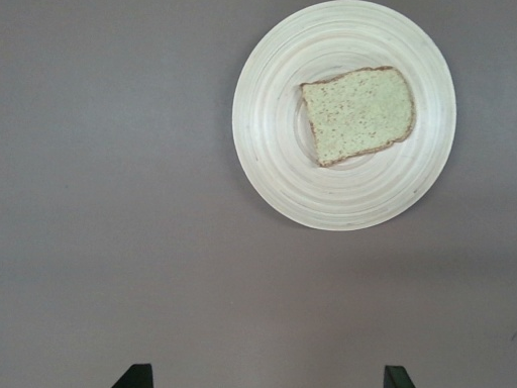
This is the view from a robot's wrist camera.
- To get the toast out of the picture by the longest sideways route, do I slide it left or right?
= left
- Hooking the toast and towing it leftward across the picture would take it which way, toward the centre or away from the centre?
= toward the centre
